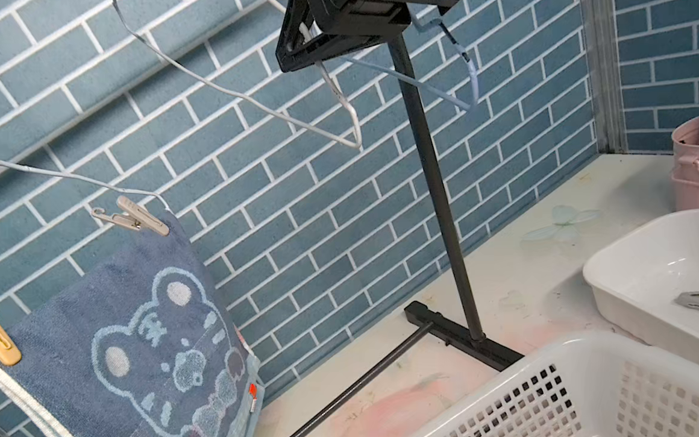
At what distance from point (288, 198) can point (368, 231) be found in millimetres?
162

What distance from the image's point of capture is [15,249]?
489 millimetres

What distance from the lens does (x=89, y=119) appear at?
513 millimetres

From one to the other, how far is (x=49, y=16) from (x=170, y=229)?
293 mm

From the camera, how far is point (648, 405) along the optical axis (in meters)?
0.358

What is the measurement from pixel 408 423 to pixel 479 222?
0.439 metres

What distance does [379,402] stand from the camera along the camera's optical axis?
1.816ft

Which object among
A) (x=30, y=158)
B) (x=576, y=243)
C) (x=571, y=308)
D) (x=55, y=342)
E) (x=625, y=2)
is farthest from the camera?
(x=625, y=2)

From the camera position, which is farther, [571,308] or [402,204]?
[402,204]

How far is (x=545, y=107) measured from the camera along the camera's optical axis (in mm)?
858

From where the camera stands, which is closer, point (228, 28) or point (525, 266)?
point (228, 28)

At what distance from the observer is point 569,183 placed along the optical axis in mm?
845

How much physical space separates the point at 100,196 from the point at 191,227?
12.7cm

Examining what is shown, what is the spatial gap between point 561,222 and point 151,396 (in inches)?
27.32

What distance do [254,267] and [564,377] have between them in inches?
17.03

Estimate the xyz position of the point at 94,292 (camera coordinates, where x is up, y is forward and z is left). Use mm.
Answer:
(-59, 322, 225)

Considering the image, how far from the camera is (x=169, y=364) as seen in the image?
0.356m

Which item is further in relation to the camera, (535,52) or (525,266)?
(535,52)

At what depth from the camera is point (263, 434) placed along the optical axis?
57.5 centimetres

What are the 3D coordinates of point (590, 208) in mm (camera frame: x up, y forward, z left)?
(5, 755, -391)

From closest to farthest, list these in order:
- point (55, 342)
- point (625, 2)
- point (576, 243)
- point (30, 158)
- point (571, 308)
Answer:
point (55, 342) < point (30, 158) < point (571, 308) < point (576, 243) < point (625, 2)

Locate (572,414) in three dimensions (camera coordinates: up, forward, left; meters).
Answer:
(-0.181, 0.404, -0.214)

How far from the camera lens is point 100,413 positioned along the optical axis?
27.3cm
